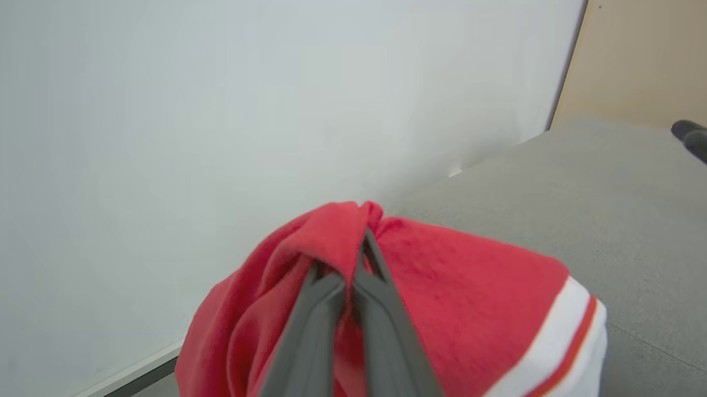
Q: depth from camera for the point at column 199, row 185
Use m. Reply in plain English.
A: The distance between the camera and the point at column 199, row 185 comes out to 0.552 m.
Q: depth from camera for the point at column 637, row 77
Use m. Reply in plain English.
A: The distance between the camera and the point at column 637, row 77 comes out to 1.043 m.
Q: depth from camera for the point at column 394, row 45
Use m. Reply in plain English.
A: The distance between the camera and the point at column 394, row 45 comes out to 0.745 m.
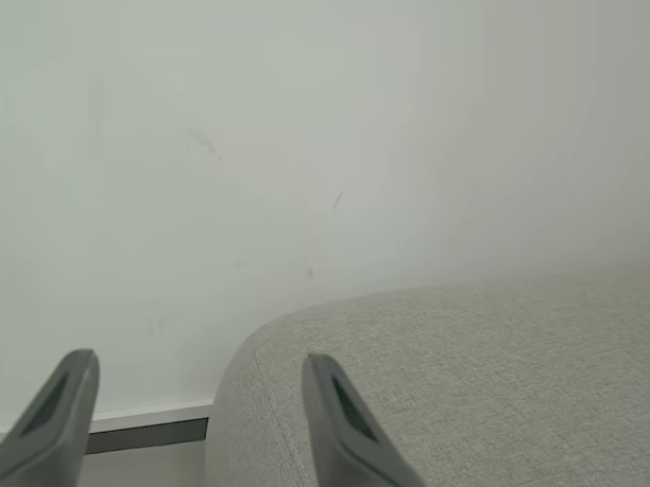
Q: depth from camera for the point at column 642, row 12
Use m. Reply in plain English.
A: The distance between the camera and the point at column 642, row 12 comes out to 0.690 m.
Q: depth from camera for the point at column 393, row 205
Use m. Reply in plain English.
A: The distance between the camera and the point at column 393, row 205 comes out to 0.689 m.
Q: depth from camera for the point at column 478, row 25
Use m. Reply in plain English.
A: The distance between the camera and the point at column 478, row 25 comes out to 0.637 m.
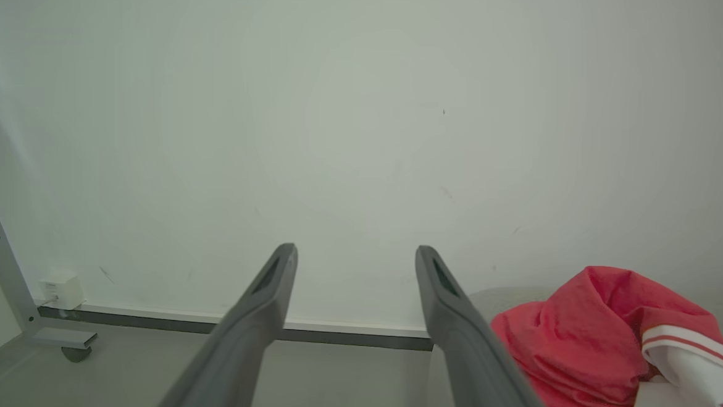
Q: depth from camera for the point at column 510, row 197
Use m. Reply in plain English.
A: The distance between the camera and the point at column 510, row 197 comes out to 0.650 m.
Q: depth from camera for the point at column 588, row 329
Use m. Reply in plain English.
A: The distance between the camera and the point at column 588, row 329 comes out to 0.257 m.
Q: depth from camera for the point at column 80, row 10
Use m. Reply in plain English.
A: The distance between the camera and the point at column 80, row 10 comes out to 0.630 m.
